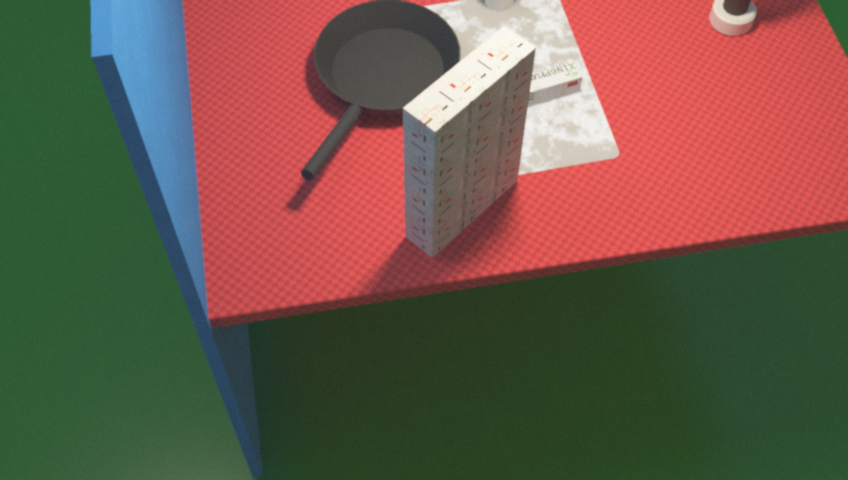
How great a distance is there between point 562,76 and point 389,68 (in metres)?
0.29

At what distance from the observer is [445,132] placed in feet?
4.38

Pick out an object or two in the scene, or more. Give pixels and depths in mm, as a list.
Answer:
- box (465, 140): 1399 mm

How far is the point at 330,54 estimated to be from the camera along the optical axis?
1.76 meters

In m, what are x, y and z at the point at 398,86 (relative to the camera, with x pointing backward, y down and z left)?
(-1.740, -0.253, 0.042)

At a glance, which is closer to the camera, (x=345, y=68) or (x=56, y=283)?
(x=345, y=68)

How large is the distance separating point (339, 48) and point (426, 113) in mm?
504

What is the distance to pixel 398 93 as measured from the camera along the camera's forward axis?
1732mm

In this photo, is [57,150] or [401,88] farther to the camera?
[57,150]

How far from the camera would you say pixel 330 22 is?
5.775 feet

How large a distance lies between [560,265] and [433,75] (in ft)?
1.34

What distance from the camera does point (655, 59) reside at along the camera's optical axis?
1.78 m

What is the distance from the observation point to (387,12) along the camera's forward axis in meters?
1.80

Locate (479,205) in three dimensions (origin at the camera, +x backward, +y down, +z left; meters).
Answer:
(-1.583, -0.052, -0.083)

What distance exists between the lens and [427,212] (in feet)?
4.85

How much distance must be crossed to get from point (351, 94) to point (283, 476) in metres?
0.77

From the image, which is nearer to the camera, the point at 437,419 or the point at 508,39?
the point at 508,39

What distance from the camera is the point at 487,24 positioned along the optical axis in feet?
5.97
